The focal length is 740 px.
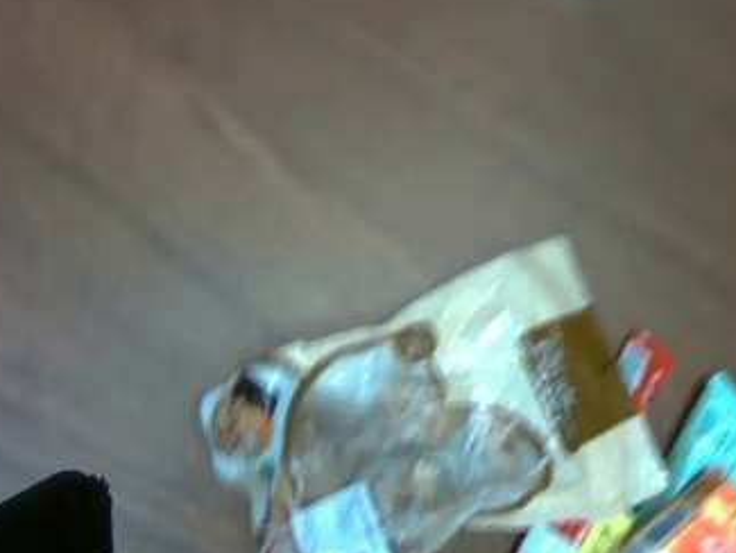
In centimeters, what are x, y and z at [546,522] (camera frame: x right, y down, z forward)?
(9.9, 13.5, 39.9)

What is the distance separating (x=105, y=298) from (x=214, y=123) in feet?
0.361

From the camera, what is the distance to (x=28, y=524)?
0.281 ft

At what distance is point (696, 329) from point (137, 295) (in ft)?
1.067

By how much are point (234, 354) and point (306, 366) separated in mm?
43

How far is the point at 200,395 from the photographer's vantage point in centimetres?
40.5

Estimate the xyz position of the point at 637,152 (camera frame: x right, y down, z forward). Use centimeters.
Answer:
(17.0, -7.8, 44.3)

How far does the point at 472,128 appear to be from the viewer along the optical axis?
0.435 meters

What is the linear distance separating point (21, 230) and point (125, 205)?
0.052 meters

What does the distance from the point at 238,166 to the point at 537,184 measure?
6.86 inches

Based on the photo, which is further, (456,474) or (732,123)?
(732,123)

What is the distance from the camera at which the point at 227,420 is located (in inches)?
14.80

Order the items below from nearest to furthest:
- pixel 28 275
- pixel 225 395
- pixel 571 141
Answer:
1. pixel 225 395
2. pixel 28 275
3. pixel 571 141

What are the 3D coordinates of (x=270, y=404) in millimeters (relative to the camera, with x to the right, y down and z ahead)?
(-47, 64, 384)

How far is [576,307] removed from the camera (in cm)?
42.1

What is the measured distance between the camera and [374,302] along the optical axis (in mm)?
418

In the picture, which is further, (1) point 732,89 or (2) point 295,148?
(1) point 732,89

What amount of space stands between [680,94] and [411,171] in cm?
18.7

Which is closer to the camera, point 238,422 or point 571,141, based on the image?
point 238,422

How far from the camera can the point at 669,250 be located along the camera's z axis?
438mm

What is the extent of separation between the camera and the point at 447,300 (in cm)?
40.3

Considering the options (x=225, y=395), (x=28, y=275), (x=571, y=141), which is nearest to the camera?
(x=225, y=395)

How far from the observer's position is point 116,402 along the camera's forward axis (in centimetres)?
40.1
